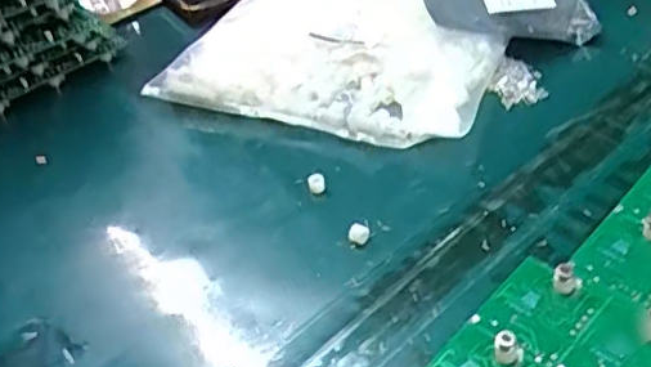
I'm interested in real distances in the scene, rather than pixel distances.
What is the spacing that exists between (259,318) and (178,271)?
0.061 meters

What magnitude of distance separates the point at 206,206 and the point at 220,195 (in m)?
0.014

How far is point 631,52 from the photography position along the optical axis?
519 mm

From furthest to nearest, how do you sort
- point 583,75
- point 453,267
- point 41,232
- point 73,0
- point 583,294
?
1. point 73,0
2. point 583,75
3. point 41,232
4. point 453,267
5. point 583,294

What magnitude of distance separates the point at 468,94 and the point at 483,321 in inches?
7.65

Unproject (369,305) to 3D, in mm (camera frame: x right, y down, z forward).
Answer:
(23, 62, 377)

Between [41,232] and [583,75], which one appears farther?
[583,75]

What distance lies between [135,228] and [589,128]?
29.0 centimetres

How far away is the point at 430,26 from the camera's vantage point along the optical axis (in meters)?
0.535

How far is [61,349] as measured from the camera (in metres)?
0.385

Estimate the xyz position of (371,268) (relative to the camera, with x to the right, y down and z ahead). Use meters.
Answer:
(0.025, 0.046, 0.398)

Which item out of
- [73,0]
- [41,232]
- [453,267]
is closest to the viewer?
[453,267]

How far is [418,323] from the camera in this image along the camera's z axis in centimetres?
36.5

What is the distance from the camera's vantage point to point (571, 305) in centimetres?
34.8

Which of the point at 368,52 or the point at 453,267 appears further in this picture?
the point at 368,52

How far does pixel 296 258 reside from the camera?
0.407m

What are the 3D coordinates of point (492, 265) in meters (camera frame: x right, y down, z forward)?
(0.088, 0.043, 0.385)

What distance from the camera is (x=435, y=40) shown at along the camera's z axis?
20.58 inches

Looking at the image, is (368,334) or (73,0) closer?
(368,334)

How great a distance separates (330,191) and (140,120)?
0.575 ft

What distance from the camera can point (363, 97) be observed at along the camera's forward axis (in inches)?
19.66

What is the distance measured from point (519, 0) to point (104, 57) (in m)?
0.345

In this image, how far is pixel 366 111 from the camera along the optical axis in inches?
19.35
